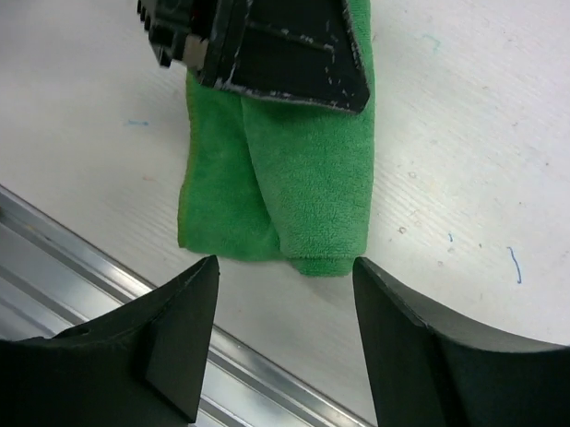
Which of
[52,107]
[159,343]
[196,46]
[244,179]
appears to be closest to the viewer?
[159,343]

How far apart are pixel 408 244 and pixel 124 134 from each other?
196 mm

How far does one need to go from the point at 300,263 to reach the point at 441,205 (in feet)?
0.355

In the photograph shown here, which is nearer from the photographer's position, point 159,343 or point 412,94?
point 159,343

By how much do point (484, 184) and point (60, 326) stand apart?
0.288m

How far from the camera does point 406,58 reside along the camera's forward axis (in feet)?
0.760

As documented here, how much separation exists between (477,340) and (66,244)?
0.811ft

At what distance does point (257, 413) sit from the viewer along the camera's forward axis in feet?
0.748

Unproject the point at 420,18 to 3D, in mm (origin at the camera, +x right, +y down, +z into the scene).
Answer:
(87, -125, 232)

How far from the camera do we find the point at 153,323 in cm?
8.0

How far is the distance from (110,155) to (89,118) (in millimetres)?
28

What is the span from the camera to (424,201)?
229mm

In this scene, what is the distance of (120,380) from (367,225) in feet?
0.479

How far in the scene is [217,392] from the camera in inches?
9.02

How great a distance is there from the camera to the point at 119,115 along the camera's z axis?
23.9 cm

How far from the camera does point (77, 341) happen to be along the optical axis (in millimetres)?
63

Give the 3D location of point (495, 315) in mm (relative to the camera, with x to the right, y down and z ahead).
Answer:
(134, 65, 225)

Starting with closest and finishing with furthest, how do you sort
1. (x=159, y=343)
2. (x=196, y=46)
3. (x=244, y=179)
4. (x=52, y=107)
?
(x=159, y=343), (x=196, y=46), (x=244, y=179), (x=52, y=107)

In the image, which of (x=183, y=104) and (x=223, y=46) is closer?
(x=223, y=46)

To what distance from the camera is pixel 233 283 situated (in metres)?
0.232

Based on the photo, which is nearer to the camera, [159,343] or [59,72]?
[159,343]

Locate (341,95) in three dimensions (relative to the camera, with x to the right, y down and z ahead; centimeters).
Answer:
(2.5, -5.3, 16.3)

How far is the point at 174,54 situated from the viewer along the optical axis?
0.367ft
